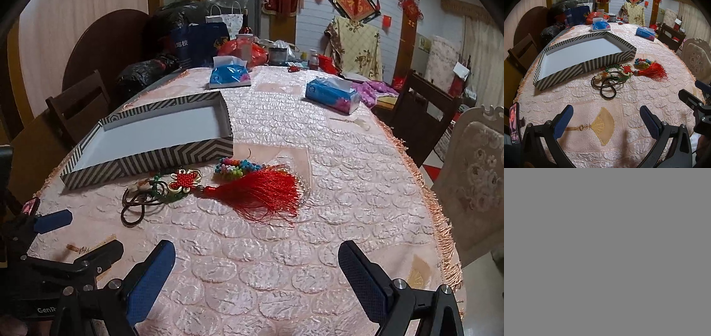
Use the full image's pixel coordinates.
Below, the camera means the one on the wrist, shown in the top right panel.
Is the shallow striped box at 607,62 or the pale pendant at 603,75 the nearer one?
pale pendant
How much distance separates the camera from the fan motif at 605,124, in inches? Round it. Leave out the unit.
5
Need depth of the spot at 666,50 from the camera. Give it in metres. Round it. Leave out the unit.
0.34
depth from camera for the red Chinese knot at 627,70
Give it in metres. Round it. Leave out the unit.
0.20
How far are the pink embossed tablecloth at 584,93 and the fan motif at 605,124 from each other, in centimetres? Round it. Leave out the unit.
8
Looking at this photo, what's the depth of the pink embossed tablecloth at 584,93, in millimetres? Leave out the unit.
173
